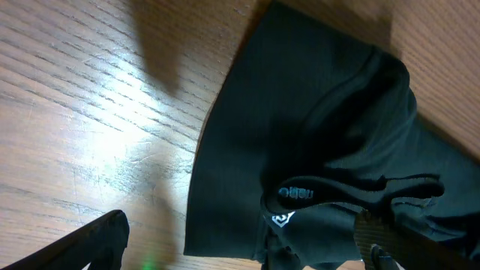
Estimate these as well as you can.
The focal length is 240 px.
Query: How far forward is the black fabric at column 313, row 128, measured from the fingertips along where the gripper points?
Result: 7.5cm
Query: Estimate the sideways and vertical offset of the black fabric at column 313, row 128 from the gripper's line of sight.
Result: right 4.8cm, then up 0.6cm
